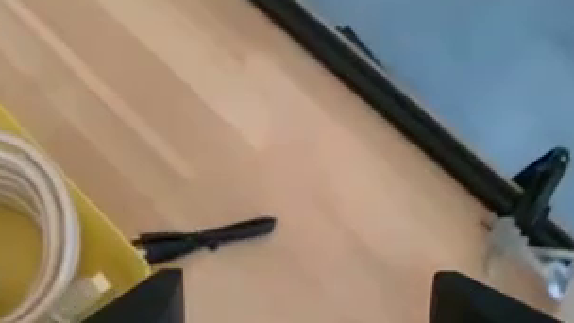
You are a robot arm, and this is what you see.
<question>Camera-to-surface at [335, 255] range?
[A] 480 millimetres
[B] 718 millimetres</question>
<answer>A</answer>
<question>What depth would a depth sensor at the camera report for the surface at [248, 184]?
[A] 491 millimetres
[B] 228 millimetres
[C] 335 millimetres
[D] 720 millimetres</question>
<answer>A</answer>
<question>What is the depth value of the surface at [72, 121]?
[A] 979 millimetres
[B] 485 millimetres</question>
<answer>B</answer>
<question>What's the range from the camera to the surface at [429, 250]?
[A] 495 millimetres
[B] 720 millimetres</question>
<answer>A</answer>
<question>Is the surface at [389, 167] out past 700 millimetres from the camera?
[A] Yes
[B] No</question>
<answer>B</answer>
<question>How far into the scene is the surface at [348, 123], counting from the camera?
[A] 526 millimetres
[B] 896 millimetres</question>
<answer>A</answer>
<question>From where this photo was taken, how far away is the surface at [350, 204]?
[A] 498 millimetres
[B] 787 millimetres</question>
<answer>A</answer>
